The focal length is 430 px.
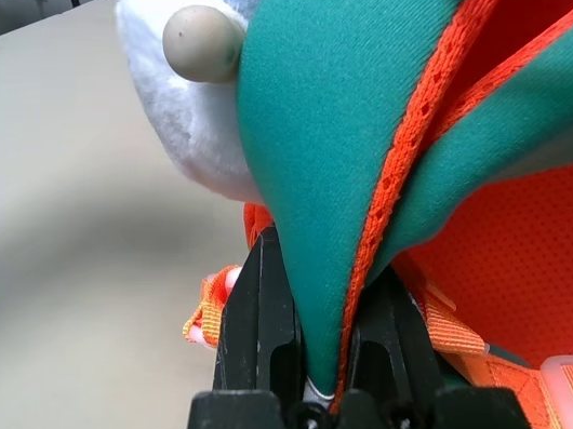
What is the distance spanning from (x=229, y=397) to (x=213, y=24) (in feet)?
0.22

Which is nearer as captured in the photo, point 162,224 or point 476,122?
point 476,122

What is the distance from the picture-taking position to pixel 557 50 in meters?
0.06

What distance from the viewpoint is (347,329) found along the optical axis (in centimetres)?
7.8

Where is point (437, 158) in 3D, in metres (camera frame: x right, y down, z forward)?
(0.024, -0.009, 0.068)

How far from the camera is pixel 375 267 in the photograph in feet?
0.25

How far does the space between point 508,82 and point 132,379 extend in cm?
25.2

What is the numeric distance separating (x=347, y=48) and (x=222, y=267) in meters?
0.26

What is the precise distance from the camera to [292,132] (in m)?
0.08

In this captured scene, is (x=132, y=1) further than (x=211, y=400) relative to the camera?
Yes

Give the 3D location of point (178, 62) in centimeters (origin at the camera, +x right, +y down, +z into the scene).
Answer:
(-2.2, -3.1, 8.5)

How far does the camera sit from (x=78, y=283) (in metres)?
0.30

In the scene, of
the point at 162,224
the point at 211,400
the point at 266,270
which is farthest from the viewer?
the point at 162,224

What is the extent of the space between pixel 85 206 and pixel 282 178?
0.34m

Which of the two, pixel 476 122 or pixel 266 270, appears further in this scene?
pixel 266 270

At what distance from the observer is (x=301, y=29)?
0.07m

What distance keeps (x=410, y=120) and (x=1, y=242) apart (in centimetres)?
37.2

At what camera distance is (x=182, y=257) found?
32.2cm

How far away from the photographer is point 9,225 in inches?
13.89

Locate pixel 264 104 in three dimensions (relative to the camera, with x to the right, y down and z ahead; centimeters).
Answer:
(-0.4, -2.0, 7.9)

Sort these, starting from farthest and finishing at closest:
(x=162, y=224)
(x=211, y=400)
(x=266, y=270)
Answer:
(x=162, y=224) > (x=266, y=270) > (x=211, y=400)

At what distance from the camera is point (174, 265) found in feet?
1.04
